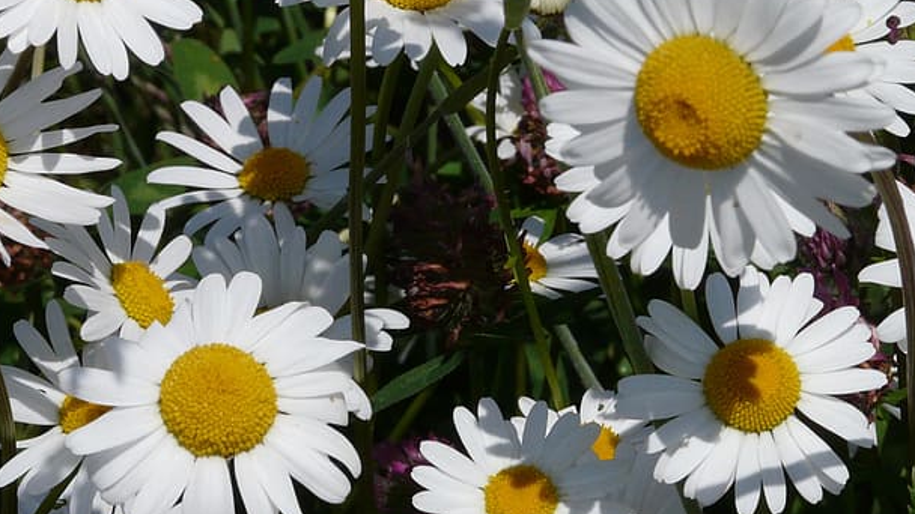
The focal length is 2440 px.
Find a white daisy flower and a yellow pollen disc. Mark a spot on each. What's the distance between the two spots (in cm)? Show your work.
White daisy flower: at (706, 101), depth ≈ 31.3 cm
Yellow pollen disc: at (700, 102), depth ≈ 31.3 cm
Difference across the image ≈ 0.1 cm
Depth difference = 31.3 - 31.3 = 0.0 cm
Distance = √(difference across the image² + depth difference²) = √(0.1² + 0.0²) = 0.1 cm
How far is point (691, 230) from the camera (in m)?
0.318
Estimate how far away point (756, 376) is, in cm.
36.8
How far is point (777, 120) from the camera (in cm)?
31.5
